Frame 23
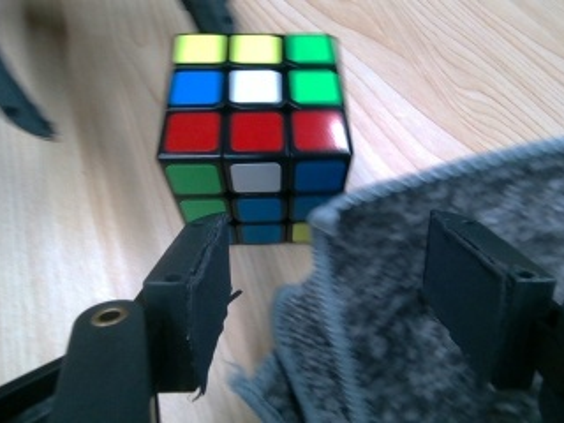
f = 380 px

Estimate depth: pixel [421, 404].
Roughly 4.6 inches.

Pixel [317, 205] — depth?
Approximately 5.1 inches.

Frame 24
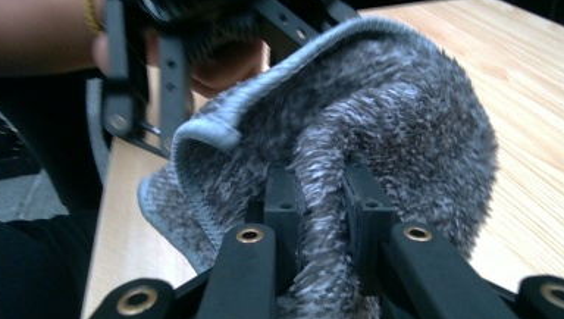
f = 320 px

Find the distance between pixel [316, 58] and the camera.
Approximately 3.7 inches.

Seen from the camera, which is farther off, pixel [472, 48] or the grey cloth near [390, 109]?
My answer is pixel [472, 48].

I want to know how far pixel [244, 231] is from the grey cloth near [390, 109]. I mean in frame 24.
About 2.2 inches apart.

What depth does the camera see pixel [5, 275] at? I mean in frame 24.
It's roughly 8.0 inches from the lens.

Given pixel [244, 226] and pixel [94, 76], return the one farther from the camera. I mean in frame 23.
Probably pixel [94, 76].

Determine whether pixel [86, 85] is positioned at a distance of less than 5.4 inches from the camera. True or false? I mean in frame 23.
False.

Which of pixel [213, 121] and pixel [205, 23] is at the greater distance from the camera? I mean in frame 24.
Pixel [205, 23], it's more distant.

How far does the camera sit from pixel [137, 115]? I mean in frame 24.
It's about 4.9 inches away.

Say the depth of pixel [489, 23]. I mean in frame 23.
Maybe 9.2 inches.

